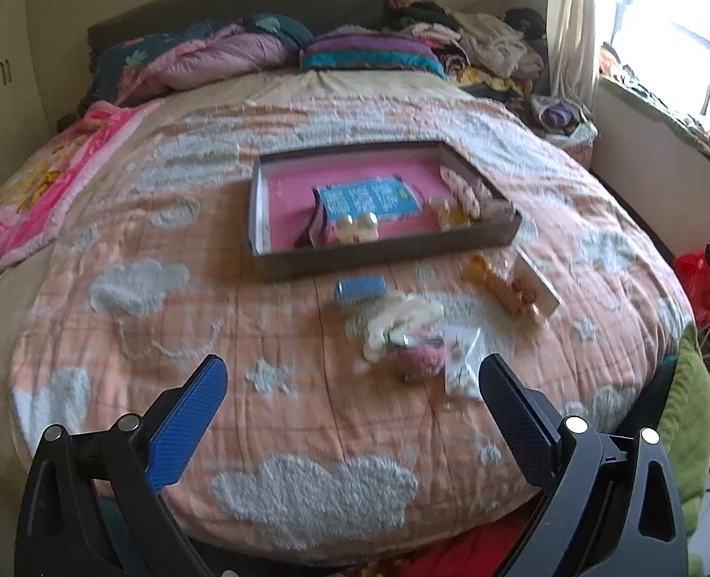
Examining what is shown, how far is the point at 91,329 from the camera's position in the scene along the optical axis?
24.5 centimetres

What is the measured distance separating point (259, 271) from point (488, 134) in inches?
23.70

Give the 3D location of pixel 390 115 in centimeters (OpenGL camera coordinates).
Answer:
(8.3, 40.1, -63.9)

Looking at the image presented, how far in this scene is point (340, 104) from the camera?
0.675m

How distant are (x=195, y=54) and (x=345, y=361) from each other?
1.362 meters

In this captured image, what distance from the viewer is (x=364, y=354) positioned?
256mm

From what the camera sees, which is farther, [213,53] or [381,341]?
[213,53]

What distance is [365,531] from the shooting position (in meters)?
0.190

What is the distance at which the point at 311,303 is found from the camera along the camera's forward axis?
28.3 centimetres

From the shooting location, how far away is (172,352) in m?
0.241

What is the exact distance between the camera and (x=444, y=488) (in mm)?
202

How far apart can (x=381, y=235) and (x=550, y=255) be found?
21.9cm

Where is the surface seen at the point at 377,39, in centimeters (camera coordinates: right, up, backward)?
(10.1, 103.3, -98.7)

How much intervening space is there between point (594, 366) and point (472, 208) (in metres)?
0.221

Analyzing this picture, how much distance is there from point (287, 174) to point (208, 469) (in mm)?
397

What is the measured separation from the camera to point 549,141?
3.965 ft

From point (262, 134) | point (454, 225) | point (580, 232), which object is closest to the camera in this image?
point (454, 225)

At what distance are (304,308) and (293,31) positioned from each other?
1.359 m

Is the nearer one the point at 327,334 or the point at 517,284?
the point at 327,334

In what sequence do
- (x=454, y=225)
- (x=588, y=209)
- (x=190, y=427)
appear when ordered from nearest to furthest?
(x=190, y=427) < (x=454, y=225) < (x=588, y=209)

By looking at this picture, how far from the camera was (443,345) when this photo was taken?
0.763ft

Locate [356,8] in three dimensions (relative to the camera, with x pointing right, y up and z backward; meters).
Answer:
(0.020, 1.781, -1.378)
